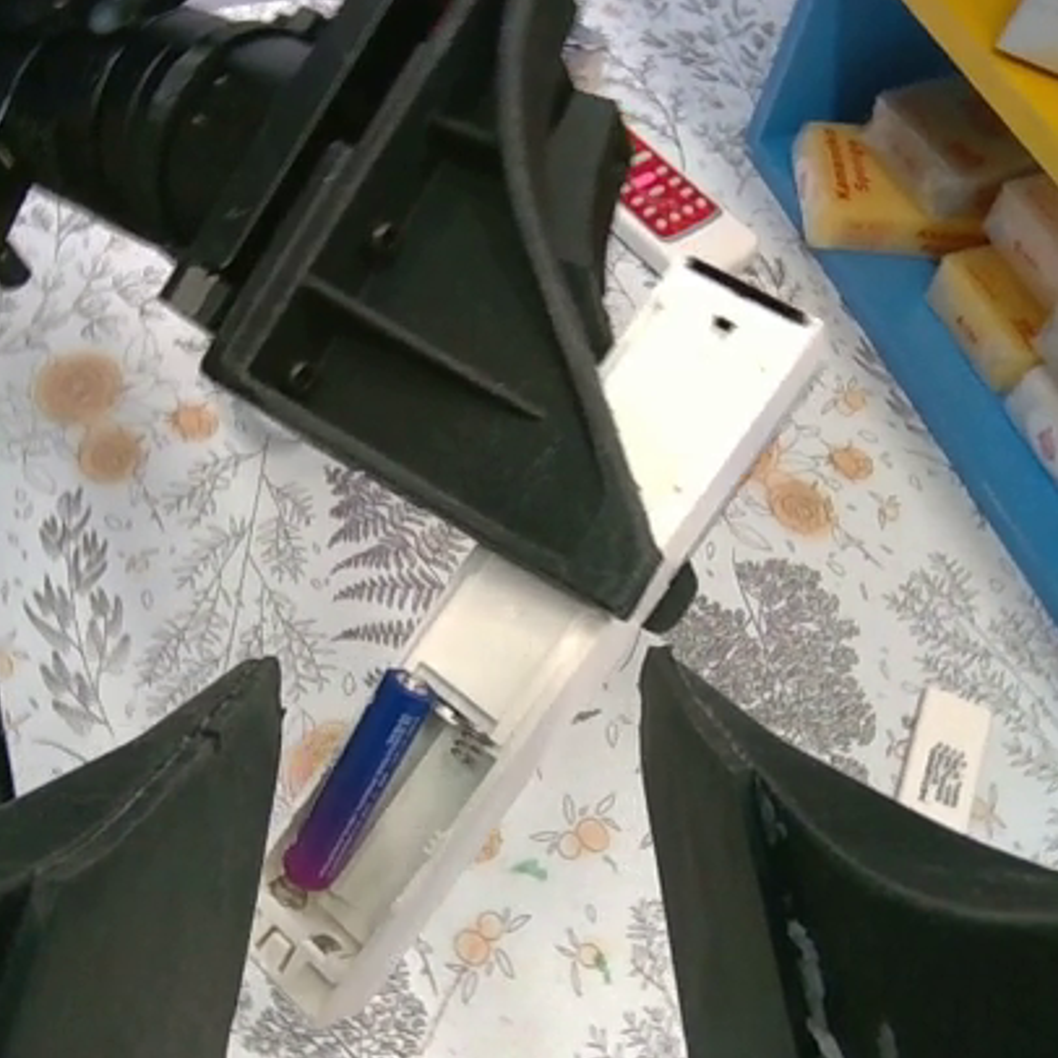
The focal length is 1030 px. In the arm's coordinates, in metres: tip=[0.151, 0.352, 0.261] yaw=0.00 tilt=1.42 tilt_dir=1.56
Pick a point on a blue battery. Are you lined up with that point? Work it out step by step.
Blue battery: pixel (402, 704)
Where the gripper would land if it went straight down: (445, 760)
Gap right in the image ~ -0.008 m
Gap up in the image ~ 0.008 m
Image right, in the arm's axes = (cos(yaw), sin(yaw)) = (cos(0.00), sin(0.00)) = (1.000, 0.000)
Image up, in the arm's axes = (-sin(yaw), cos(yaw)) = (0.000, 1.000)
Move = gap right * image right + gap up * image up = -0.008 * (1.000, 0.000) + 0.008 * (0.000, 1.000) = (-0.008, 0.008) m
Goal = tip + move = (0.151, 0.352) + (-0.008, 0.008) = (0.143, 0.360) m
Distance to move = sqrt((-0.008)**2 + 0.008**2) = 0.011 m
Lined up (within 0.02 m)? 0.011 < 0.02, so yes
